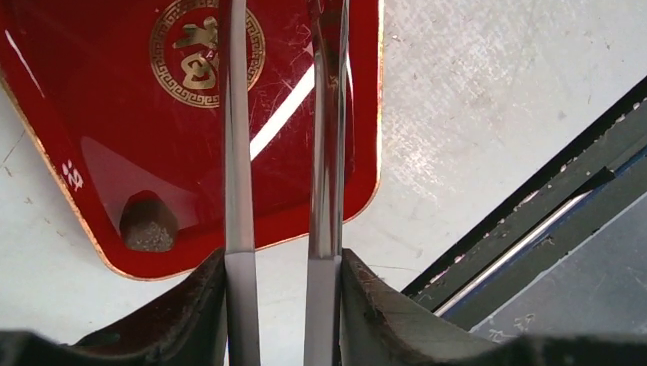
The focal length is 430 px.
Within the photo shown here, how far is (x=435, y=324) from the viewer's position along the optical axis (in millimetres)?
83

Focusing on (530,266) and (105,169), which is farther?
(530,266)

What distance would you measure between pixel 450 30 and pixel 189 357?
0.773ft

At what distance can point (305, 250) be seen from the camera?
31.3cm

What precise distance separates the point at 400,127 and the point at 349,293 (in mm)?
187

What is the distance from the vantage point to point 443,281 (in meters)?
0.401

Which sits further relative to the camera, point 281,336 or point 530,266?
point 530,266

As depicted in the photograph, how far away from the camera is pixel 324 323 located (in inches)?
4.77

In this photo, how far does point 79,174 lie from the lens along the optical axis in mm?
212

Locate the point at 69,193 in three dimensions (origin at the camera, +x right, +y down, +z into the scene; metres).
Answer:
(-0.125, 0.005, 0.202)

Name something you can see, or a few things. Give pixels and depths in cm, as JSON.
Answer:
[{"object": "red tray", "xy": [64, 63], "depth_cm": 18.5}]

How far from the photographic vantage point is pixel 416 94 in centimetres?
27.0

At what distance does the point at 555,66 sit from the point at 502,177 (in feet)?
0.289

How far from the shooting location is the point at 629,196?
42.1 centimetres

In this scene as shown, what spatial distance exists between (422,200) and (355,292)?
0.234 m

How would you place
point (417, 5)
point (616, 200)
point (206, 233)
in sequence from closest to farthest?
point (417, 5) → point (206, 233) → point (616, 200)

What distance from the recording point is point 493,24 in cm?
26.2

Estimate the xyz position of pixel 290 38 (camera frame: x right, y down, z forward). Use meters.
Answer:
(-0.017, -0.072, 0.218)
